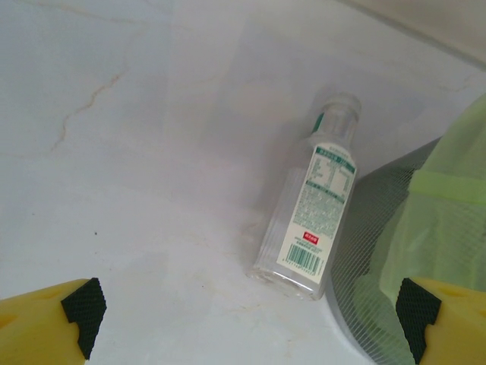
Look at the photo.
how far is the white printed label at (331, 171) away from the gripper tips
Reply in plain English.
About 17.7 centimetres from the white printed label.
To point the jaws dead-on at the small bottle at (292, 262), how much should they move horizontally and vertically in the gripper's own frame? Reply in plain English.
To center the small bottle at (292, 262) on the tool axis, the gripper moves 3.3 centimetres right and 7.4 centimetres down.
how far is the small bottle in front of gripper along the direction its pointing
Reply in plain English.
That'd be 10.1 centimetres.
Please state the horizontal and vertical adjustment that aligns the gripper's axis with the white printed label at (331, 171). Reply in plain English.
The gripper should go 7.1 centimetres right and 2.8 centimetres down.
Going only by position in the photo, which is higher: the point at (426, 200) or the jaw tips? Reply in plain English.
In the photo, the point at (426, 200) appears higher than the jaw tips.
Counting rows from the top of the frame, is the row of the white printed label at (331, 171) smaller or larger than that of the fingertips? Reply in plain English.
The row number is smaller for the white printed label at (331, 171).
